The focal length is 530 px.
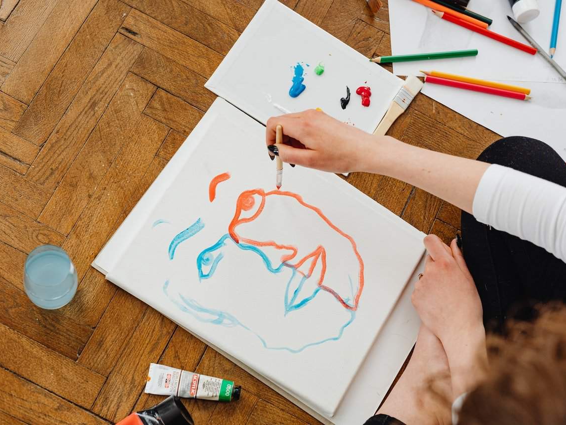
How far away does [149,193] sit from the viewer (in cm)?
88

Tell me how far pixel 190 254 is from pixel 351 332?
289 millimetres

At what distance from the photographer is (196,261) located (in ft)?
2.79

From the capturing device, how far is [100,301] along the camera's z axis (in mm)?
856

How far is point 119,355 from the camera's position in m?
0.84

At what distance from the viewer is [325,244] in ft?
2.88

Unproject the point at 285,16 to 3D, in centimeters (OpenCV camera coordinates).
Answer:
(0, -36, 96)

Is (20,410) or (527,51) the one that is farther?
(527,51)

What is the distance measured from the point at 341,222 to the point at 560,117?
1.51 ft

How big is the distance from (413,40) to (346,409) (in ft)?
2.17

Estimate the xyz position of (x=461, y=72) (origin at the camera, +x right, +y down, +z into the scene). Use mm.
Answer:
(329, -258, 963)

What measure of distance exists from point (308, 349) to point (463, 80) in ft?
1.81

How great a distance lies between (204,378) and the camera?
829mm

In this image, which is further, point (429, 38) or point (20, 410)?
point (429, 38)

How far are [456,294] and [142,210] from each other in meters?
0.53

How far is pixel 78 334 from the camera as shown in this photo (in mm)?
845

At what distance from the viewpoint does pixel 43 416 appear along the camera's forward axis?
0.82 meters

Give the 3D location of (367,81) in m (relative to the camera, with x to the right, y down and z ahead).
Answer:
(0.15, -0.24, 0.95)

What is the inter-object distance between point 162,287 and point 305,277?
9.1 inches

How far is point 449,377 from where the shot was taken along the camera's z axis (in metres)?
0.79
